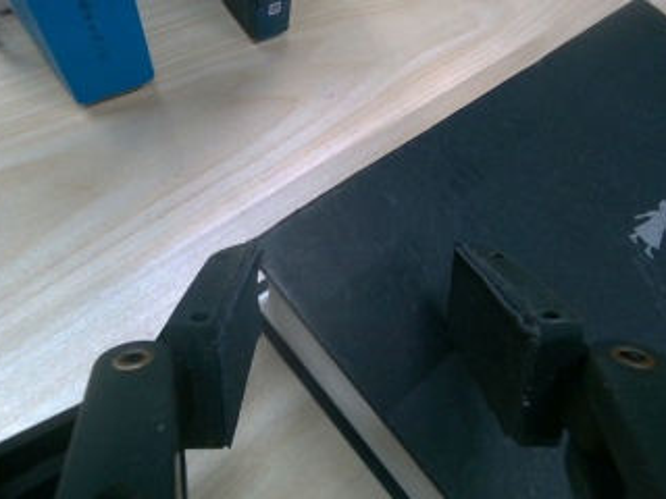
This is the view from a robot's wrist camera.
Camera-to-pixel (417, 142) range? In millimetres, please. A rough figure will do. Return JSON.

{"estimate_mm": 135}

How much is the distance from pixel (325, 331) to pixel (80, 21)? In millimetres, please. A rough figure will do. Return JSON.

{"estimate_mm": 110}

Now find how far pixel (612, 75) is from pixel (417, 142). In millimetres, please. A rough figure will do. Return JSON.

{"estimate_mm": 94}

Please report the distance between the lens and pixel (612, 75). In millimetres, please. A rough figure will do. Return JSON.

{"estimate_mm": 173}

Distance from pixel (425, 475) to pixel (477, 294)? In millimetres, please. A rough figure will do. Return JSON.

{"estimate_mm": 44}

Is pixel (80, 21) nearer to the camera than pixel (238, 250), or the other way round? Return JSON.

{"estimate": "pixel (238, 250)"}

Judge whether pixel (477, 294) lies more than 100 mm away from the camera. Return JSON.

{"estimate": false}

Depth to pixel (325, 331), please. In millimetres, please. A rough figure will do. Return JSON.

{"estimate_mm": 106}

